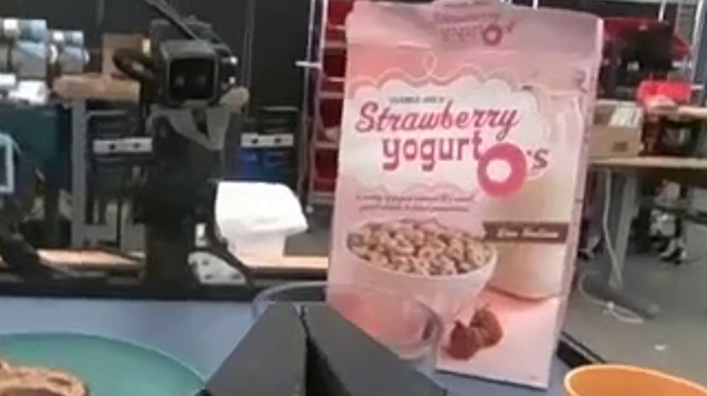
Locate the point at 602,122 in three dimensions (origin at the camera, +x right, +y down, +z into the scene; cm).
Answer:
(112.9, -35.2, 354.4)

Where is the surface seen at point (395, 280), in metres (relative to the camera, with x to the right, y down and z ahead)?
(0.033, 0.072, 0.635)

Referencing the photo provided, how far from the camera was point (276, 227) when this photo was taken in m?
2.589

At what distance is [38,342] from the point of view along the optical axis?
0.511 meters

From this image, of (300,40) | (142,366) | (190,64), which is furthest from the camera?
(300,40)

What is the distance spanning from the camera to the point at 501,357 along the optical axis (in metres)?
0.629

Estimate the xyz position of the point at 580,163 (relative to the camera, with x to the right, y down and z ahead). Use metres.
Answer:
(0.175, -0.027, 0.600)

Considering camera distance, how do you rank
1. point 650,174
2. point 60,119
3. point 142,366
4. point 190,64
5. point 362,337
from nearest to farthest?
point 362,337
point 142,366
point 190,64
point 60,119
point 650,174

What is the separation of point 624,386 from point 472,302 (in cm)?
21.7

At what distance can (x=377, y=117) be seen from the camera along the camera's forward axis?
0.613 m

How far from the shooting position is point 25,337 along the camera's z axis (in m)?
0.511

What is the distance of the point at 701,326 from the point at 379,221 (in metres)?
3.401

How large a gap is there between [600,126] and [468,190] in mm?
3121

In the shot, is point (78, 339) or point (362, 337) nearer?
point (362, 337)

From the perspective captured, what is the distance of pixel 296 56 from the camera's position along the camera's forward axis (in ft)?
16.166

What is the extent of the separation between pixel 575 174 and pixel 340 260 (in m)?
0.204

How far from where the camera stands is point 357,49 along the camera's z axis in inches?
23.77

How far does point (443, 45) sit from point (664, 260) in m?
4.453

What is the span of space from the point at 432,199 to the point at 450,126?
6.3cm

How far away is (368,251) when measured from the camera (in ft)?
2.085

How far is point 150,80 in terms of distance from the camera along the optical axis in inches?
24.53

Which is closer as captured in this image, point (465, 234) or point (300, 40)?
point (465, 234)

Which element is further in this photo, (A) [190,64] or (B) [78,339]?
(A) [190,64]
